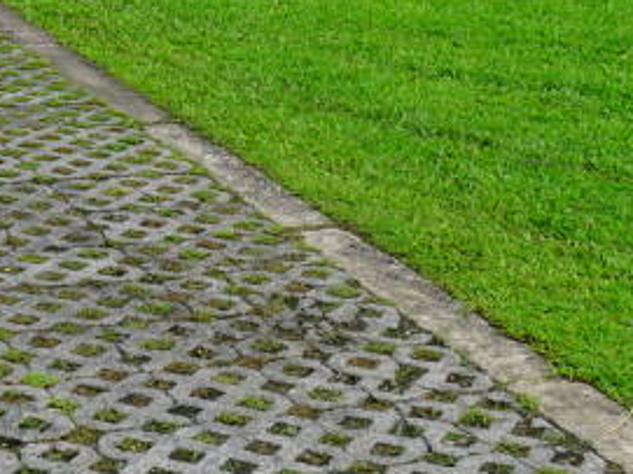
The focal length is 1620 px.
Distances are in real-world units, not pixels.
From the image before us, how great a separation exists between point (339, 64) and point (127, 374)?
3685 mm

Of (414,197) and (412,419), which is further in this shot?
(414,197)

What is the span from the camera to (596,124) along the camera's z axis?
24.7 feet

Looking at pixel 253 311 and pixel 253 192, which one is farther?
pixel 253 192

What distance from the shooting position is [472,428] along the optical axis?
15.8 ft

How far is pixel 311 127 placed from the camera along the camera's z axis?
7.41 meters

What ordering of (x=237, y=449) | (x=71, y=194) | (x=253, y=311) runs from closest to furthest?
(x=237, y=449), (x=253, y=311), (x=71, y=194)

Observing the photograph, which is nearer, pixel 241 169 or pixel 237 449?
pixel 237 449

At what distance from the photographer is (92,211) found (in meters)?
6.36

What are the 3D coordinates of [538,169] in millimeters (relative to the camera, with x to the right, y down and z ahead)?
(948, -291, 6949)

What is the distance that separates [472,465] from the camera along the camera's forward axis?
4599mm

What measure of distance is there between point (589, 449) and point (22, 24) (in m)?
5.34

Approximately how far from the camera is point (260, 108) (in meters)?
7.66

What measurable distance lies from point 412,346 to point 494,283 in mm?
595

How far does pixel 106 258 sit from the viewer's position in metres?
5.92

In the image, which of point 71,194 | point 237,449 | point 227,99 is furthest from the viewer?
point 227,99

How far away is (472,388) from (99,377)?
1158 mm

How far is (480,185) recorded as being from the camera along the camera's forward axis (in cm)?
674

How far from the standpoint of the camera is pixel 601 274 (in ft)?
19.4

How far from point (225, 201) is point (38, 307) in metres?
1.27

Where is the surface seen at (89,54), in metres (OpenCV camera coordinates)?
(-1.20, -0.96, 8.49)

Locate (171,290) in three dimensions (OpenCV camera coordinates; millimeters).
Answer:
(-509, 189, 5672)

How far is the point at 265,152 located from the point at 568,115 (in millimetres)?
1573
